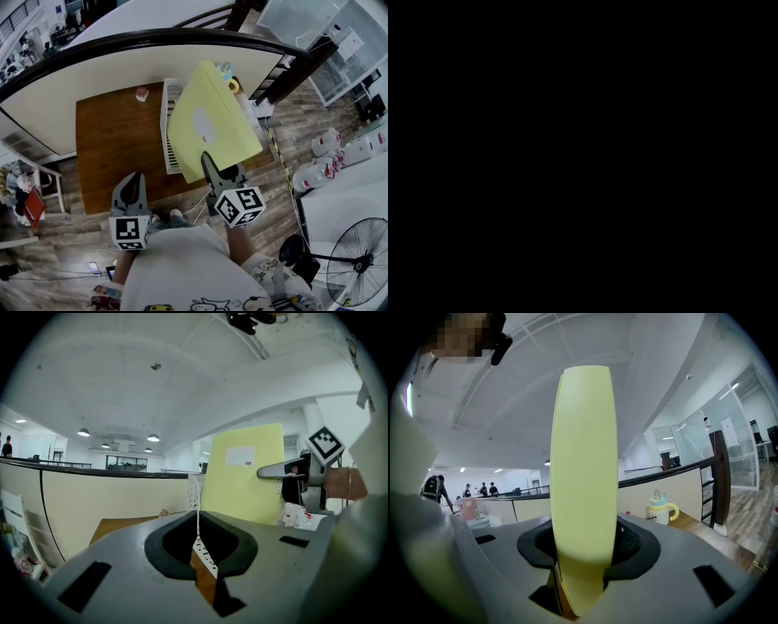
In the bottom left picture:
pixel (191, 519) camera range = 0.09 m
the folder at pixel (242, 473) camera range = 0.22 m
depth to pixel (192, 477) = 0.37 m
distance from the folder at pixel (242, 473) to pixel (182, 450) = 4.24 m
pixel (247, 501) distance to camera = 0.19 m
